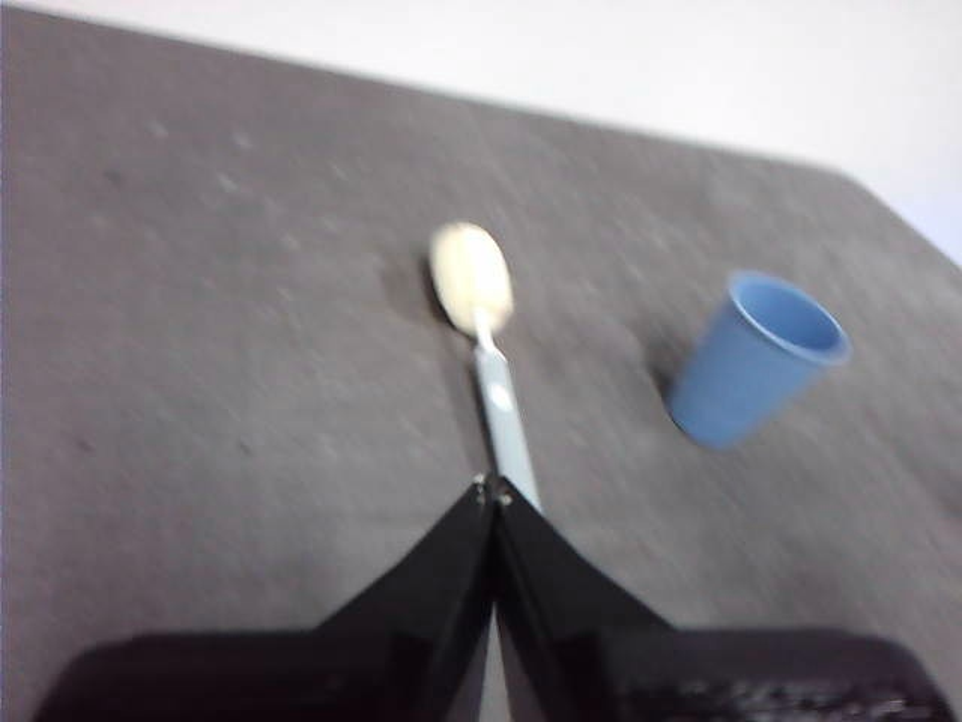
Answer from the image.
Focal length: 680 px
1. Need to know: does aligning with the cup require a leftward move of the jaws? Answer yes or no.
no
2. I need to line up with the brush. How far sideways (cm)? Use signs: + is right.
-0.3
3. Is the brush still farther away than 50 centimeters along the line the tool tip is pointing? Answer yes or no.
no
